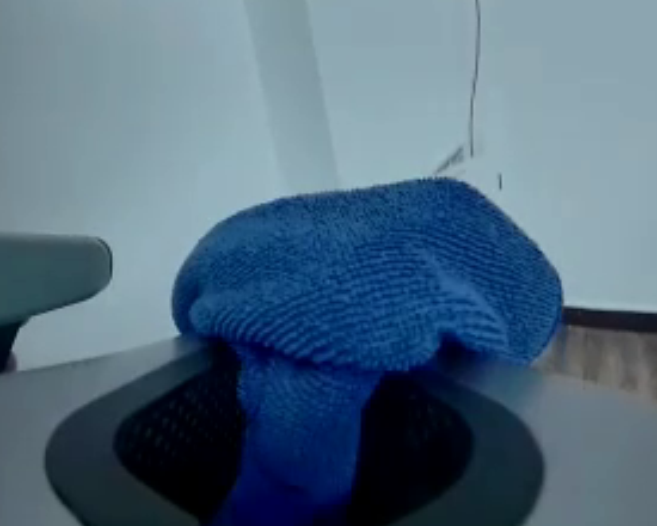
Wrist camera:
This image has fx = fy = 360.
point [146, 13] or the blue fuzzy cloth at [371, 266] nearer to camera The blue fuzzy cloth at [371, 266] is closest.
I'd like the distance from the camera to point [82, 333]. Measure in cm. Point [82, 333] sits about 37.3 centimetres away.
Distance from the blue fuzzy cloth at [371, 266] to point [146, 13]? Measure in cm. approx 44.1 centimetres
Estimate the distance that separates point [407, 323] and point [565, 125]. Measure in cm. Around 105.8 centimetres.
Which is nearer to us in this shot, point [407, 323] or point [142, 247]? It's point [407, 323].
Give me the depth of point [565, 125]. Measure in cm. About 84.0 centimetres from the camera.
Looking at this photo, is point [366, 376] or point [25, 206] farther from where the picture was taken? It would be point [25, 206].
